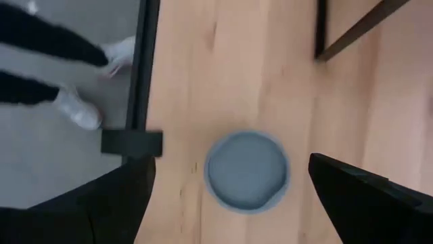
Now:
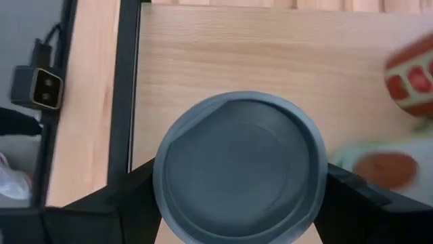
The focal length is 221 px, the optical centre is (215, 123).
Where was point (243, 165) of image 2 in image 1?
out of view
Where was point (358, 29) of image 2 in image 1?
out of view
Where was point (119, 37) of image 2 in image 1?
out of view
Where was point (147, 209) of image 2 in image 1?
on the gripper
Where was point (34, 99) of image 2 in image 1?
out of view
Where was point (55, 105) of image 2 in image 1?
out of view
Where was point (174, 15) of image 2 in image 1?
out of view
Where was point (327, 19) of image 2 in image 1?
out of view
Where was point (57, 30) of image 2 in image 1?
out of view
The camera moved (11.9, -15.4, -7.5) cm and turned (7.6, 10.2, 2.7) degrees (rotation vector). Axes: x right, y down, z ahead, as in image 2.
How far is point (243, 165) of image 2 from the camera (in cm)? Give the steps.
In image 1: out of view, so can't triangulate
Depth by eye: about 8.9 cm
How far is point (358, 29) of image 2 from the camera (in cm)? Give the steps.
In image 1: out of view, so can't triangulate
Depth by eye: about 17.9 cm
